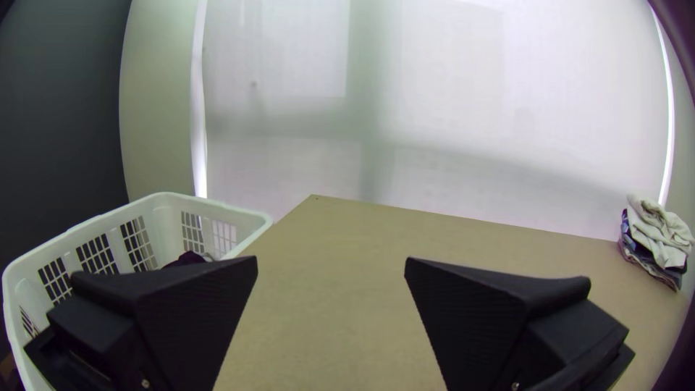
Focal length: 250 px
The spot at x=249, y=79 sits 60.3 centimetres from the camera.
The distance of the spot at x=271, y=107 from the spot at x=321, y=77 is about 15.5 centimetres.
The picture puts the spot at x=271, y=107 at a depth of 61.5 centimetres.
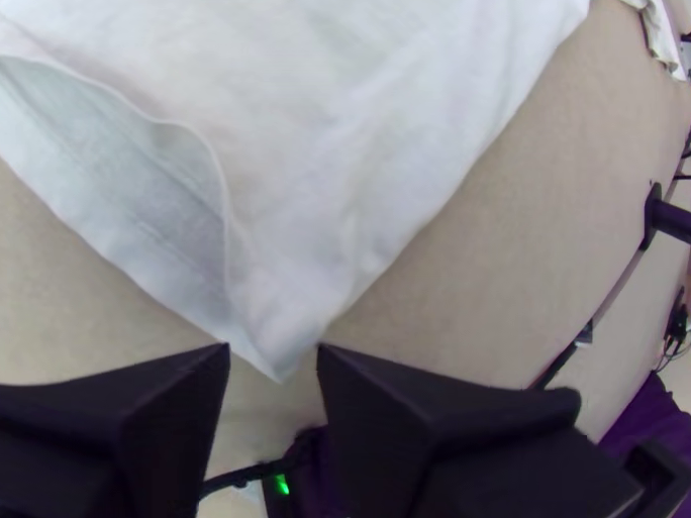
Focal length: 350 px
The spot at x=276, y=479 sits 13.8 centimetres from the camera.
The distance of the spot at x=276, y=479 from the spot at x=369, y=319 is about 8.7 centimetres.
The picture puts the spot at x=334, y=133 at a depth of 11.8 centimetres.
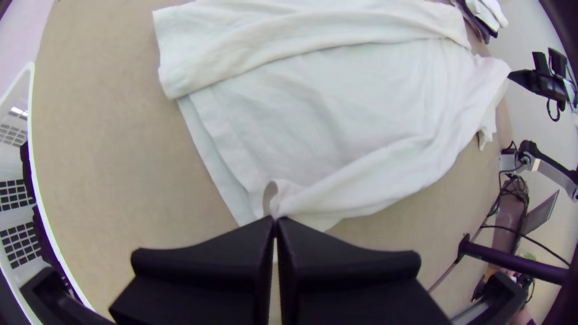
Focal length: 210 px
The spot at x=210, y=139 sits 17.5 centimetres from the camera.
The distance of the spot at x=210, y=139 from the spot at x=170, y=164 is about 4.3 centimetres.
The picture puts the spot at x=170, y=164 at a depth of 16.8 centimetres.
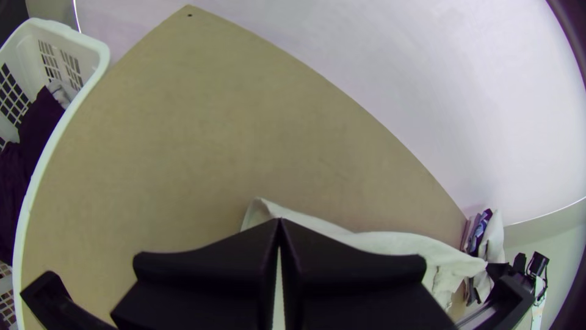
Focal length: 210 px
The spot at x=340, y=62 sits 32.6 centimetres from the camera.
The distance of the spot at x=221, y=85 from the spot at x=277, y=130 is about 8.6 centimetres.
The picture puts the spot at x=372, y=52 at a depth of 28.5 centimetres.
